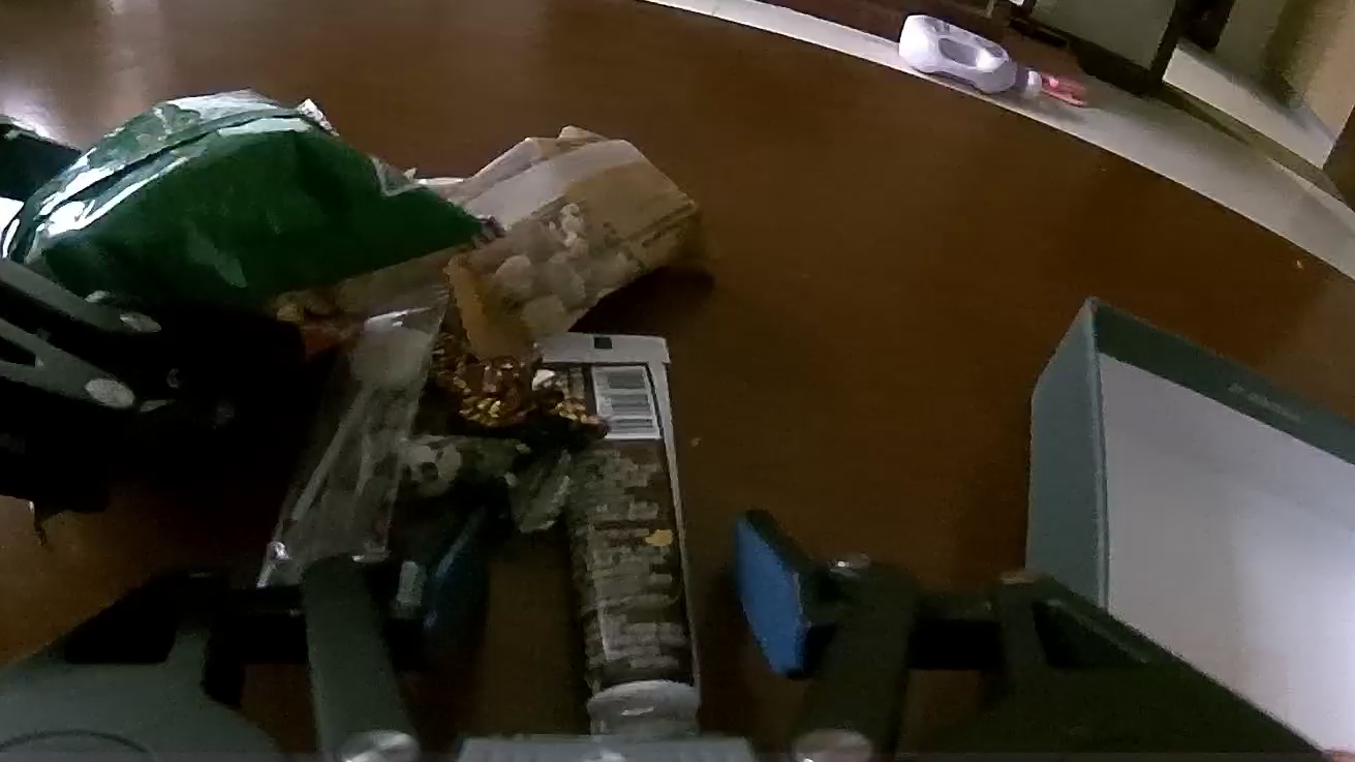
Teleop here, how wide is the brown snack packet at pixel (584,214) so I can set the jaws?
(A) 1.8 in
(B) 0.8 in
(A)

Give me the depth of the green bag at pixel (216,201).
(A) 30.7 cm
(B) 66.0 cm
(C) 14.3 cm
(C)

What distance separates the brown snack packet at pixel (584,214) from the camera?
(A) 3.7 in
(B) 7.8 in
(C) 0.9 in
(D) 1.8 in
(B)

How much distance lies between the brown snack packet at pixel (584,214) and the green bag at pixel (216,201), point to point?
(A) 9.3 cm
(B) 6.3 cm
(A)

